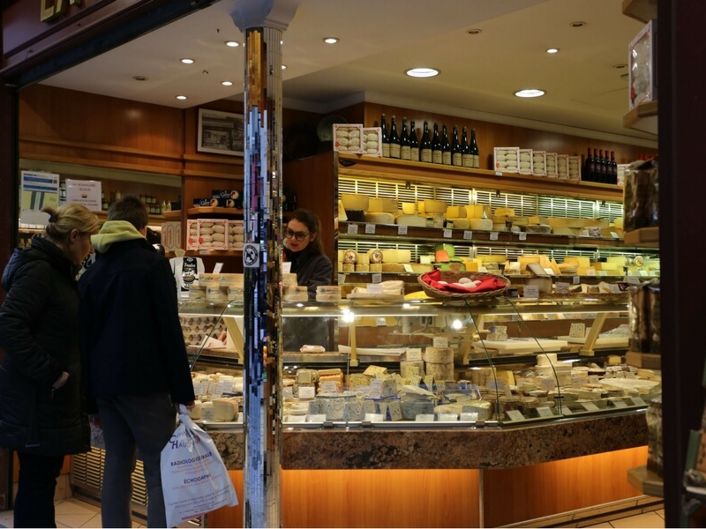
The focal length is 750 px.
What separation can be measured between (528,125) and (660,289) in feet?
23.7

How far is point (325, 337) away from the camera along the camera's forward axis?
14.9 feet

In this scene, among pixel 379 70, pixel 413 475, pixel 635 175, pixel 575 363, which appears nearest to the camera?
pixel 635 175

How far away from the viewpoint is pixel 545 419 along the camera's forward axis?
3.83 metres

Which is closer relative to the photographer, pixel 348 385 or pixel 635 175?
pixel 635 175

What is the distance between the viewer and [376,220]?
7.37m

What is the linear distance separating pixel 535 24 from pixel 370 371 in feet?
10.5

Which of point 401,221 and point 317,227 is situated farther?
point 401,221

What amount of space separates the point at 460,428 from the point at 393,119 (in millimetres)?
4663

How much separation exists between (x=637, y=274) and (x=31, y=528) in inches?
318

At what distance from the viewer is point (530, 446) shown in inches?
147

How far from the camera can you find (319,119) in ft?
26.8

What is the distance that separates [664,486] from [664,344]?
0.38 metres

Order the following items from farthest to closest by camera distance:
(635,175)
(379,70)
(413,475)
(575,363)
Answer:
(379,70) > (575,363) > (413,475) > (635,175)

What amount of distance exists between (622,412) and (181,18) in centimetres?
327

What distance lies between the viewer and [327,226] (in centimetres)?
724

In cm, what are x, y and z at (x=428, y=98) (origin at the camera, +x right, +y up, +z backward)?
(81, 178, -807)

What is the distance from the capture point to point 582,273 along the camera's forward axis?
887 cm

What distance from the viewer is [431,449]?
3.68 metres

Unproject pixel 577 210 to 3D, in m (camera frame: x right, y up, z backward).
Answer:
(2.89, 0.70, -9.71)

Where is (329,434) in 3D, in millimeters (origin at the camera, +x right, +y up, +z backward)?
(-115, -837, -3720)

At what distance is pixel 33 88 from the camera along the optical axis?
5.98 metres

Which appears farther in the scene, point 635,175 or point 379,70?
point 379,70
